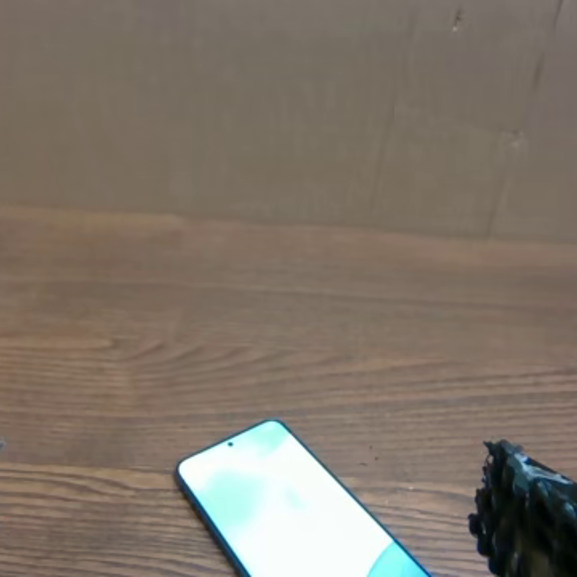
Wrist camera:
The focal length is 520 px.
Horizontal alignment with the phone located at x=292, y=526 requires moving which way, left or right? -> right
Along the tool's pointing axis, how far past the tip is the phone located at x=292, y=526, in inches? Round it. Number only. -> 5
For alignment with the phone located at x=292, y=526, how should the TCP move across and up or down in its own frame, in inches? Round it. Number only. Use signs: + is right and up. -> 1, -6
